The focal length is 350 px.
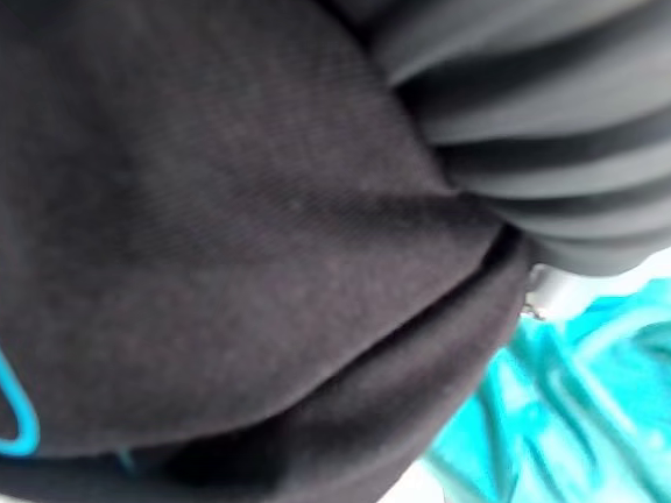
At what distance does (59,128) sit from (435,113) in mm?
59

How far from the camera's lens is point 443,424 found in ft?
0.256

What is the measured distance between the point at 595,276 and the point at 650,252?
0.011 m

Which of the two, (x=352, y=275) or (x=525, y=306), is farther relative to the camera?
(x=525, y=306)

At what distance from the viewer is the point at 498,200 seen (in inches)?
2.81

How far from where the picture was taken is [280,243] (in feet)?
0.195

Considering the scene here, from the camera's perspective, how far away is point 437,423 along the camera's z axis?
76mm

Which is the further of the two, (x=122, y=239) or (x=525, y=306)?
(x=525, y=306)

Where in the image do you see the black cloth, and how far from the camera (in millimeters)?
(176,259), 58 millimeters

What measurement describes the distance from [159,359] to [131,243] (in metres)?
0.019

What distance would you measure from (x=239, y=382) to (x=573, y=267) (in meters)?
0.076

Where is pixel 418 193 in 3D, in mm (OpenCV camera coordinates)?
(16, -11, 66)

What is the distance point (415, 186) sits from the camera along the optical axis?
0.215ft

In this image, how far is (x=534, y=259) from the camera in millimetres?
82

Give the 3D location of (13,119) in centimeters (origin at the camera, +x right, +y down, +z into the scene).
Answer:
(-4.8, -2.0, 5.4)

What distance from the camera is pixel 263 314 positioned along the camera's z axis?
0.062 metres

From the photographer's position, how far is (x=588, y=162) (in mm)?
57
